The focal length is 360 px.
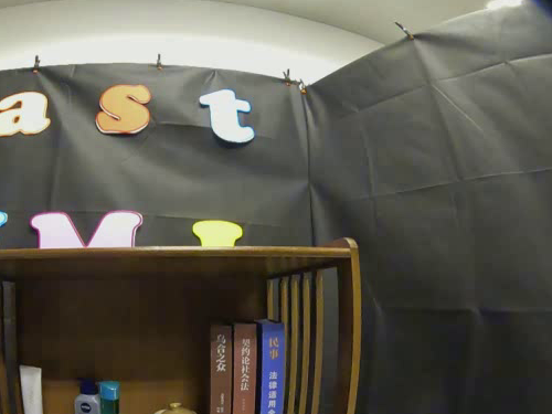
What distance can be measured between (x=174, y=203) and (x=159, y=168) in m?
0.154

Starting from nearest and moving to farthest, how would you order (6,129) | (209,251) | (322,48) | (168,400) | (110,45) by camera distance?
(209,251), (168,400), (6,129), (110,45), (322,48)

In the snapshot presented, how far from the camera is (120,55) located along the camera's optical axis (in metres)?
1.372

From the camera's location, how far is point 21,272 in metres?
0.440

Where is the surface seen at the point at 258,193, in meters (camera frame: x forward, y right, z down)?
(1.269, -0.057, -0.053)

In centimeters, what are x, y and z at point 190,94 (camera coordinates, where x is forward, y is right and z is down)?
(135.6, -29.5, -52.4)

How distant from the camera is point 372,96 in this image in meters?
1.321

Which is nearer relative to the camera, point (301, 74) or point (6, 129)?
point (6, 129)

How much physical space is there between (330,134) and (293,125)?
15.9 cm

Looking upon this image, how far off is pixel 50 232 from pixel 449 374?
1251 millimetres

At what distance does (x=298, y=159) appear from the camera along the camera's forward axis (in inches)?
55.33

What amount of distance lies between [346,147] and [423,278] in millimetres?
622

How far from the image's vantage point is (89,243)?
3.182ft

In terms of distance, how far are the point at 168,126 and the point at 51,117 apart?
42.5 centimetres

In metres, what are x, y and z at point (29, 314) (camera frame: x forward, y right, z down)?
(0.580, -0.499, 0.236)

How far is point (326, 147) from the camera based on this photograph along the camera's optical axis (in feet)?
4.662

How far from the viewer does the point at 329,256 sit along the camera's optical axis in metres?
0.467

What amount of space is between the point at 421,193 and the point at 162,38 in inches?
52.43

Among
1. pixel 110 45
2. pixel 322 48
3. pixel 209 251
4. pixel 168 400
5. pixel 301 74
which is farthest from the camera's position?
pixel 322 48

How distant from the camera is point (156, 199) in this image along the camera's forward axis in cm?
111.4

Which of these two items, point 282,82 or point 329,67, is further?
point 329,67

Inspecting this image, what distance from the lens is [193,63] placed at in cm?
148.6

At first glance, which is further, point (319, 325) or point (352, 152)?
point (352, 152)
